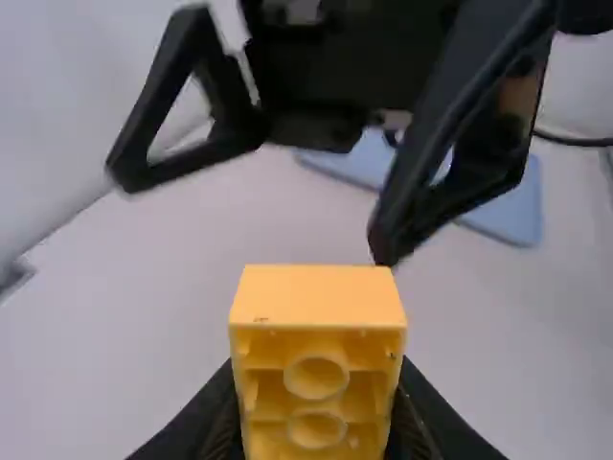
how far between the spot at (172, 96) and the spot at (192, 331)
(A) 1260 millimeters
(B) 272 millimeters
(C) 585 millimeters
B

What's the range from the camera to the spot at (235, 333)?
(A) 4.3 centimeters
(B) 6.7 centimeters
B

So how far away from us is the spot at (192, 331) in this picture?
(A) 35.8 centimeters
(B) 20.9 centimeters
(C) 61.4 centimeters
A

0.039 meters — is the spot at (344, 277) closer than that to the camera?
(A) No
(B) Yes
A

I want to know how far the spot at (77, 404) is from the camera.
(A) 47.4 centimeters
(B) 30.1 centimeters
B

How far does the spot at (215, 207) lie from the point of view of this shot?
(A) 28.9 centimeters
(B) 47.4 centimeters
B

